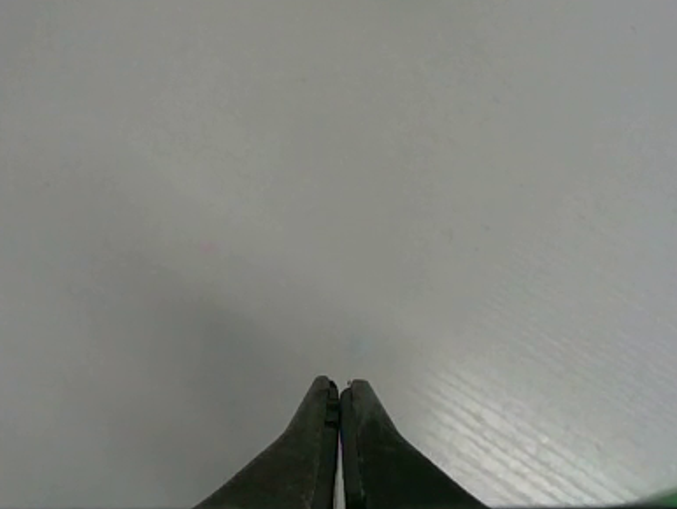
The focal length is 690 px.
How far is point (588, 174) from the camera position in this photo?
0.272 meters

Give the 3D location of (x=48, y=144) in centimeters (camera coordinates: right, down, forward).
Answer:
(-12.1, -4.6, 29.0)

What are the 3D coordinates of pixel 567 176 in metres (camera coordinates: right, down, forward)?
(0.090, -0.031, 0.272)

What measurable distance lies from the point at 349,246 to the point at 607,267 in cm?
10.0

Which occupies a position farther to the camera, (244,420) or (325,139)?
(325,139)

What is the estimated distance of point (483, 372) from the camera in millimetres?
258

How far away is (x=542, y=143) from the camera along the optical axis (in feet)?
0.905

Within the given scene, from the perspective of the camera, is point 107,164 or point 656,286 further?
point 107,164

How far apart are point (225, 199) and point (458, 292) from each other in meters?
0.100

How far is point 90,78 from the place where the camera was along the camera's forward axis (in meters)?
0.296

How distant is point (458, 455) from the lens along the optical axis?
9.92 inches

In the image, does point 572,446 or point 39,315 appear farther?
point 39,315

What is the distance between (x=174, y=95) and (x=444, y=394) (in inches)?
6.46

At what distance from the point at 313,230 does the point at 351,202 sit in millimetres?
19

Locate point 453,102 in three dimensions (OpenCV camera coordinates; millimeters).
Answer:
(47, -61, 282)

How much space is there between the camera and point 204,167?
0.930 ft

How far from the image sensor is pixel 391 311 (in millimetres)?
265

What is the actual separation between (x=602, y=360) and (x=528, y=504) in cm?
6.0

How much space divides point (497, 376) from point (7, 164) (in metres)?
0.217

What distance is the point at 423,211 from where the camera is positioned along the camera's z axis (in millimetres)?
273

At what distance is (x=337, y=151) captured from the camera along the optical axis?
28.1 centimetres
